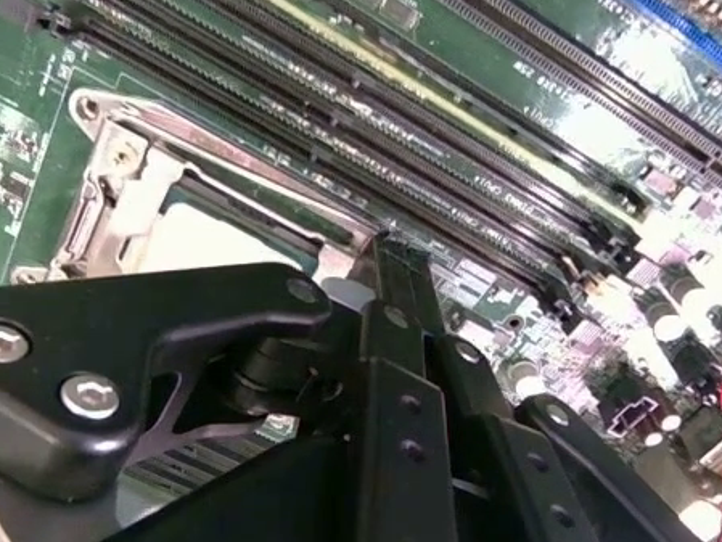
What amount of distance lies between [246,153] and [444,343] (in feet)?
0.227

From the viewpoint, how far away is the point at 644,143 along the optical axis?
0.518 feet

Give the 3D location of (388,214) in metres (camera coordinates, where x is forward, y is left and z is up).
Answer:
(0.166, -0.007, 0.014)

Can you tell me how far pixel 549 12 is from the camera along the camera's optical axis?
5.72 inches

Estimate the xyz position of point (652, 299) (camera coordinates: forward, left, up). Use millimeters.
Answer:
(177, -80, -8)

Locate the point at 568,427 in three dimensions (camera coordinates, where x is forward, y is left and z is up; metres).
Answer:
(0.119, -0.039, -0.029)

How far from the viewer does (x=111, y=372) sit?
0.250 feet

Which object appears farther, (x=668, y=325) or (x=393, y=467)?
(x=668, y=325)

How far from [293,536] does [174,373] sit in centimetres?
3.5

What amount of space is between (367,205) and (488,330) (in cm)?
4.9

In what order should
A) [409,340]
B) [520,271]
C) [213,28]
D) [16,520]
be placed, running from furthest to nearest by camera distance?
[520,271] > [213,28] > [409,340] > [16,520]

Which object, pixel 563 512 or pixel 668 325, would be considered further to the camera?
pixel 668 325

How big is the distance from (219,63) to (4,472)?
10.6 centimetres

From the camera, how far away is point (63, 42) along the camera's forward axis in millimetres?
150

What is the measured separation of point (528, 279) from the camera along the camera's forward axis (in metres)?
0.172

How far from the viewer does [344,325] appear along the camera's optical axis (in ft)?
0.400

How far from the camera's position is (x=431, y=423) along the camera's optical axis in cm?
9.2

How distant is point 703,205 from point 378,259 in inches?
3.30

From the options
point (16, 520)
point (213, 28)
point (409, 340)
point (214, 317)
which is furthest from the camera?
point (213, 28)

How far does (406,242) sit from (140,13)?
0.272 ft

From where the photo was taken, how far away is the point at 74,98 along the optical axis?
6.11 inches

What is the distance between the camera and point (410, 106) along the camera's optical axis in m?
0.153

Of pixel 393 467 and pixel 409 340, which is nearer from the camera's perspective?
pixel 393 467
